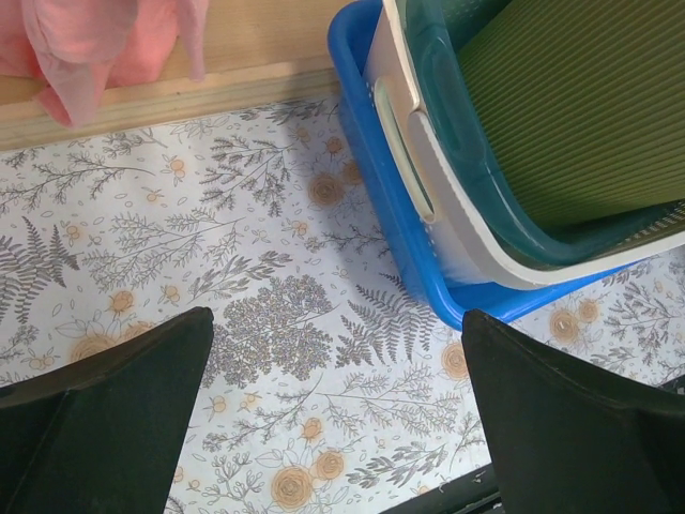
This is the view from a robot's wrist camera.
Prompt: Quick one: fingertip distance to the blue tray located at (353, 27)? Use cm. No need to be exact.
Response: Approx. 31 cm.

Prompt: Quick one: fingertip distance to the white basket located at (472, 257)? Use cm. No need to be exact.
Response: Approx. 15 cm.

